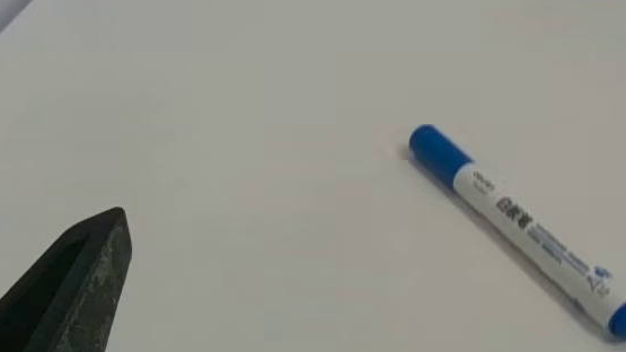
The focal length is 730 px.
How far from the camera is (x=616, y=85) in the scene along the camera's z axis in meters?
0.424

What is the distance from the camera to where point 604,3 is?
0.528m

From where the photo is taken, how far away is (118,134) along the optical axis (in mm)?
381

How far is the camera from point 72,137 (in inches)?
15.03

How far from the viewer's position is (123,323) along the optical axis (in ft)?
0.878

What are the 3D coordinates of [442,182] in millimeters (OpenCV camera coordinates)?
(60, 3, 336)

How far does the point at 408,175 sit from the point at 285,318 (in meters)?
0.111

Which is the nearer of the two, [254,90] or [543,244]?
[543,244]

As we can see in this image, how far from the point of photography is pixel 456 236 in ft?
1.007

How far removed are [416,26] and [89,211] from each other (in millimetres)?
266

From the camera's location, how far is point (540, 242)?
0.281 meters

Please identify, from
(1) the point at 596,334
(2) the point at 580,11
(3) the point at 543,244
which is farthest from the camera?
(2) the point at 580,11

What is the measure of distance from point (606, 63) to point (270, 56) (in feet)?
0.676

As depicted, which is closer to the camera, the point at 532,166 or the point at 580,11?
the point at 532,166

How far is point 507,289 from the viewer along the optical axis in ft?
0.916

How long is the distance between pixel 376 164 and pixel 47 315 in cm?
27.1

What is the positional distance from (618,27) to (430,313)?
31.5 cm

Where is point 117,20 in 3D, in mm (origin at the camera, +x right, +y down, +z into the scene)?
(-131, -103, 507)

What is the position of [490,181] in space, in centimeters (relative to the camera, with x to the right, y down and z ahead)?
(7.6, 0.3, 31.2)

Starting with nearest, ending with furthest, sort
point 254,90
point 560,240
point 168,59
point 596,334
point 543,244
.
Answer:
point 596,334 < point 543,244 < point 560,240 < point 254,90 < point 168,59

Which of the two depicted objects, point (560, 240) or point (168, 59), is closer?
point (560, 240)

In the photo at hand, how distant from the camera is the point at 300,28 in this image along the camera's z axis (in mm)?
494

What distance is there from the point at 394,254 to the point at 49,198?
0.524 ft
